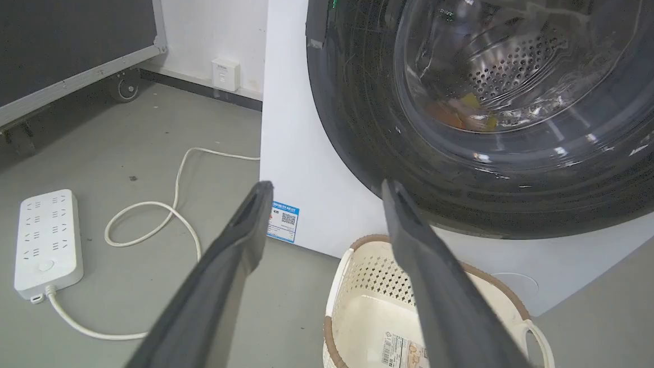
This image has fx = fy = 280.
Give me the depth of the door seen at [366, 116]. 348 millimeters
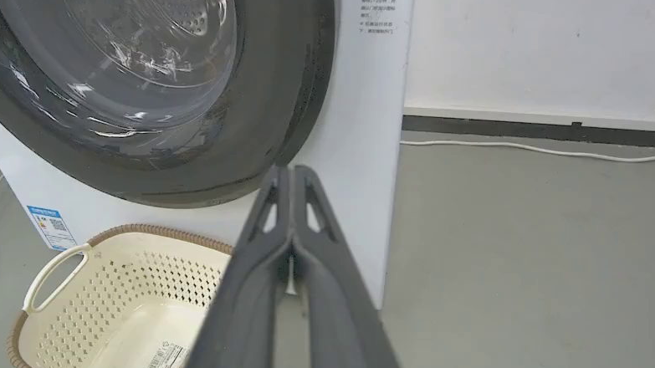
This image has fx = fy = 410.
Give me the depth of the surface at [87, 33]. 465 millimeters
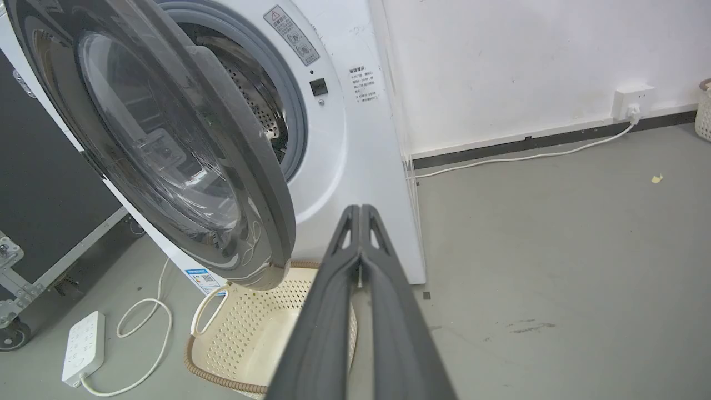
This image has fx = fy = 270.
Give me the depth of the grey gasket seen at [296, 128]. 441 millimeters
